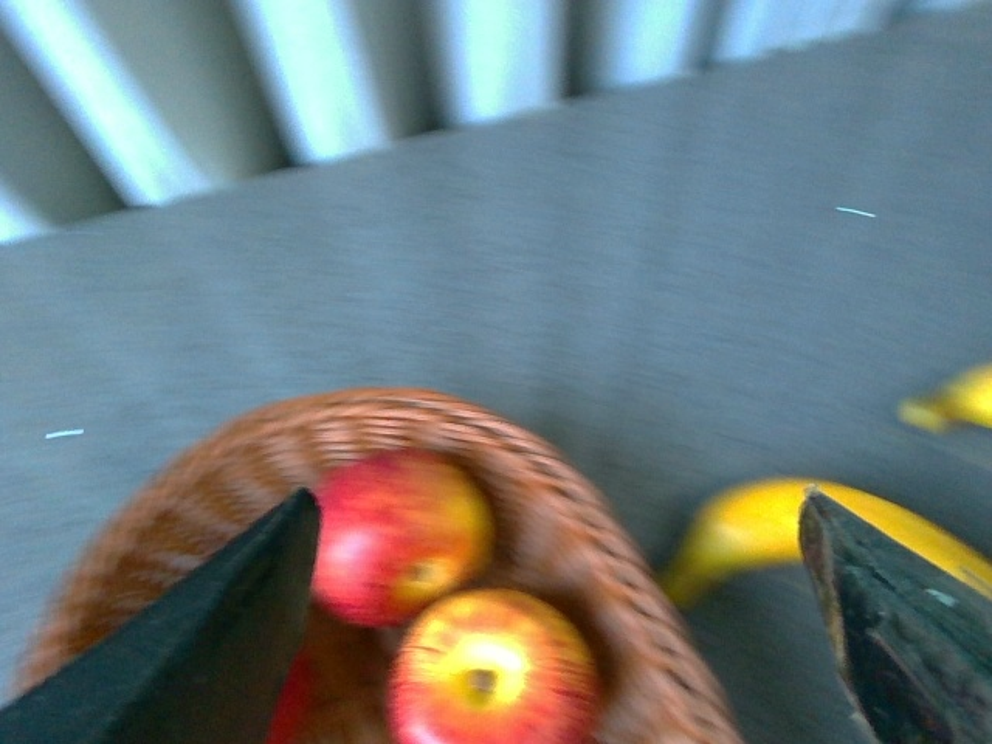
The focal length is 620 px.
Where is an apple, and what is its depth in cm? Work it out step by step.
Location: (493, 667)
Endpoints: (392, 666), (594, 666)
Apparent span = 594 - 392 = 202 px
Real span ~ 7.2 cm
Depth = focal length * real span / apparent span = 620 * 7.2 / 202 = 22.1 cm
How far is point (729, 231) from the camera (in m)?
0.443
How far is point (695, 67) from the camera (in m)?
0.565
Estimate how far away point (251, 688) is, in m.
0.080
